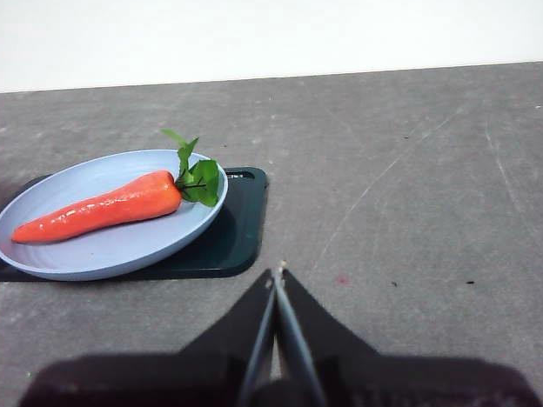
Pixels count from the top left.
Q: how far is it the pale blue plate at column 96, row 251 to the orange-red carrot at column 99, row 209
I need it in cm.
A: around 3.5 centimetres
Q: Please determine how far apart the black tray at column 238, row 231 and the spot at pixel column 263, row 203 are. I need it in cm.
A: around 4.6 centimetres
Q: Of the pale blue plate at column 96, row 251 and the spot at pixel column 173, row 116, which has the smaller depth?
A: the pale blue plate at column 96, row 251
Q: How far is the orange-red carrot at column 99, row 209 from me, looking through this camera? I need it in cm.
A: around 33.1 centimetres
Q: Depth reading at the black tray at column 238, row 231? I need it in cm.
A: around 33.7 centimetres
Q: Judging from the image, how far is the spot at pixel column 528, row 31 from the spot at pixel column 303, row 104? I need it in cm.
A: around 41.0 centimetres
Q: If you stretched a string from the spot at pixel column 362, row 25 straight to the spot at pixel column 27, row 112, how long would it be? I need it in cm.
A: around 57.9 centimetres
